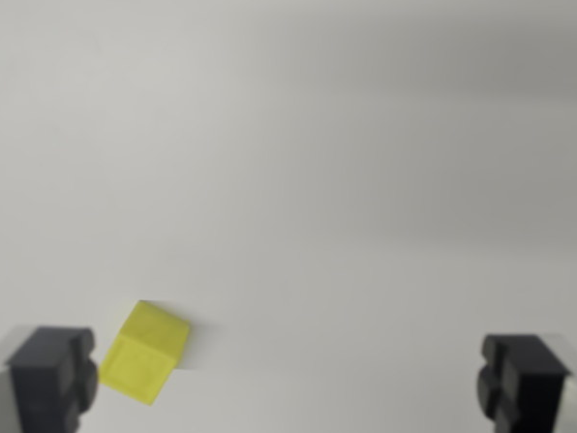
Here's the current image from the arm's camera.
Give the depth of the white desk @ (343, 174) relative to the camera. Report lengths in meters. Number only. 0.414
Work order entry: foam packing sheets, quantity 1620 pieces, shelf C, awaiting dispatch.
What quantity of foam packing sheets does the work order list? 1620 pieces
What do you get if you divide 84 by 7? Dividing 84 by 7 gives 12.
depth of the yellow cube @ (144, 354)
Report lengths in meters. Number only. 0.416
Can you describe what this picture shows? A small yellow block sits on a plain, pale surface, with two dark gripper fingertips visible at the lower left and lower right edges.
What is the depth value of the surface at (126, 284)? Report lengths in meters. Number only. 0.453
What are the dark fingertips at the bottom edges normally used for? Gripping and picking up objects
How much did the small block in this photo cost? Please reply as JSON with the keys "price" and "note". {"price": null, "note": "The photo doesn't show what the block cost, so I can't tell."}
